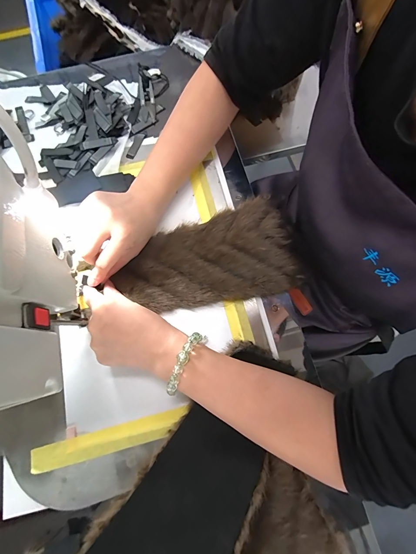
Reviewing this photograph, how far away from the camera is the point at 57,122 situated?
416 mm

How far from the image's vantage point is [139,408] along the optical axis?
0.958 ft

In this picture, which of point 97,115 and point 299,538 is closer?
point 299,538

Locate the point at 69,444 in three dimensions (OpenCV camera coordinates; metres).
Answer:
(-0.148, 0.180, 0.285)

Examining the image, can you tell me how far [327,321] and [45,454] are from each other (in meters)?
0.434

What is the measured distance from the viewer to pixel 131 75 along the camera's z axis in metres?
0.447

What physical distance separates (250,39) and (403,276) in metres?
0.287

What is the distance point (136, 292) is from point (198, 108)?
0.241 m

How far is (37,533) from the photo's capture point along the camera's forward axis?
10.85 inches

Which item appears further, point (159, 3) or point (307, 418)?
point (159, 3)

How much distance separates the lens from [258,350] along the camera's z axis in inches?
11.23

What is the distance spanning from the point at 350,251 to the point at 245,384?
16.3 cm

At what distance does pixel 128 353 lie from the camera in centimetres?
26.0

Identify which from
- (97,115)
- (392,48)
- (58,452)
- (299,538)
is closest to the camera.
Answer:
(392,48)

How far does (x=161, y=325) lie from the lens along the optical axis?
0.276 metres

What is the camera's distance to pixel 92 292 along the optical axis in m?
0.313

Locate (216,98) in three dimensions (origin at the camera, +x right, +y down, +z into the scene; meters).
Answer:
(0.010, -0.223, 0.330)

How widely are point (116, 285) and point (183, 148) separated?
0.624 feet

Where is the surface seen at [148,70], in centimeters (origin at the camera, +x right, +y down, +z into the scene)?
(-10.0, -34.7, 44.4)

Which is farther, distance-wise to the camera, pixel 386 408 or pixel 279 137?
pixel 279 137

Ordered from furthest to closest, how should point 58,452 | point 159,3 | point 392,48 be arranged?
1. point 159,3
2. point 58,452
3. point 392,48

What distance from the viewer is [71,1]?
0.538 metres

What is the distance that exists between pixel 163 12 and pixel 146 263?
685mm
